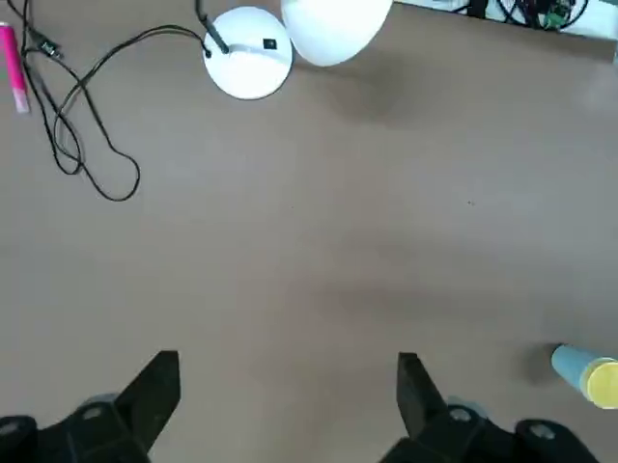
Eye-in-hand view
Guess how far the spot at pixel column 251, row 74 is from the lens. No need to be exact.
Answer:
59 cm
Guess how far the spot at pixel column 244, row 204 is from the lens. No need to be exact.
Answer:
62 cm
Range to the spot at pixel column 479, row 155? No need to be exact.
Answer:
63 cm
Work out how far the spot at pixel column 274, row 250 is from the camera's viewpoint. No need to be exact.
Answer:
63 cm
